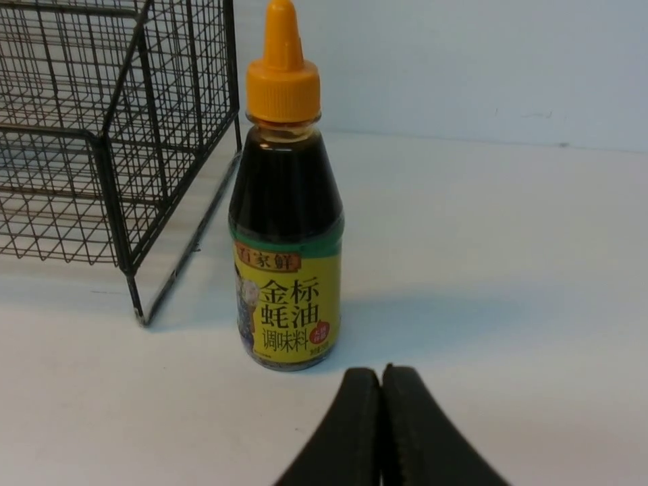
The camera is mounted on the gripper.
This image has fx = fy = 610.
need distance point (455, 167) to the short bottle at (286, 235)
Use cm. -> 29.1cm
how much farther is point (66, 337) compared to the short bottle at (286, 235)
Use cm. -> 9.0cm
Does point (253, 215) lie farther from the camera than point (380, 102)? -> no
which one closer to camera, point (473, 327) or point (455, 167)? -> point (473, 327)
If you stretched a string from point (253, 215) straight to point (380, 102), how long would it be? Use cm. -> 31.9cm
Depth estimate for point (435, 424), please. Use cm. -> 9.0cm
